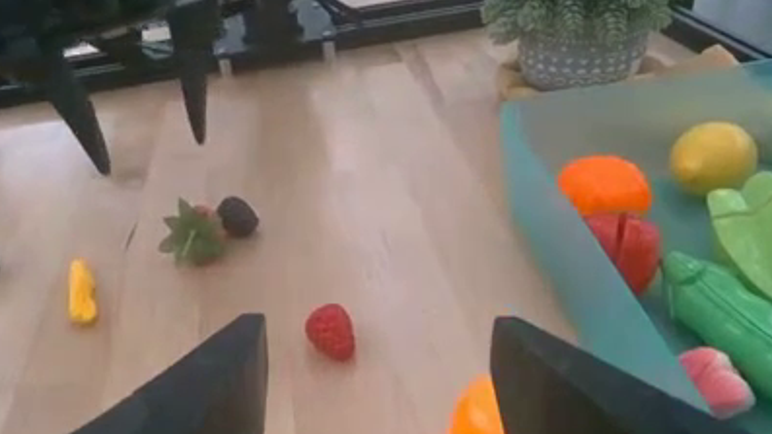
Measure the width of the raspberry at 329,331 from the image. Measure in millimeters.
About 24 millimeters
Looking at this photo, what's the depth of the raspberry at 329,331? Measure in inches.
About 12.3 inches
